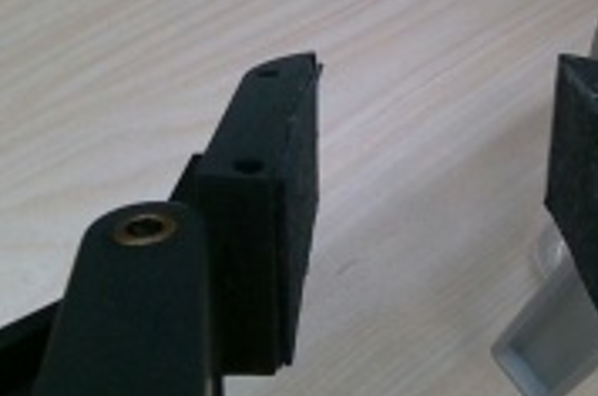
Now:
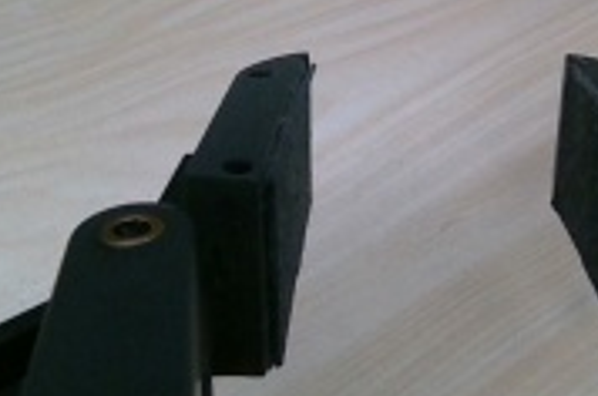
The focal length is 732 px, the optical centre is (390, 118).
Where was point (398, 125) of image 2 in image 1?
hidden
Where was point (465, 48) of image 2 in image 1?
[367, 86]
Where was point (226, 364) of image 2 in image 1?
on the gripper
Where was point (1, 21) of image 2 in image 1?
out of view
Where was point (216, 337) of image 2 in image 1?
on the gripper
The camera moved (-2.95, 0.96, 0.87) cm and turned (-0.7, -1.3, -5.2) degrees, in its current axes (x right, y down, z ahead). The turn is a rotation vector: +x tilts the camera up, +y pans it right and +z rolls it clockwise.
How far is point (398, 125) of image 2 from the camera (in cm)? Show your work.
Same point in image 1: hidden, so can't triangulate
Depth ≈ 24.9 cm
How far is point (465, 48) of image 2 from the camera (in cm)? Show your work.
Same point in image 1: (367, 86)
Lens distortion: small
Corrected for the turn = (367, 86) rotated by (0.7, 1.3, 5.2) degrees = (387, 76)
Parallax in x = 387 - 465 = -78 px
Pixels from centre = 387 - 390 = -3 px
Depth = (focal length × move right - pixels from centre × move ahead) / parallax = (732 × (-2.95) - (-3) × 0.87) / (-78) = (-2159.4 - (-2.61)) / (-78) = -2156.79 / (-78) = 27.7 cm
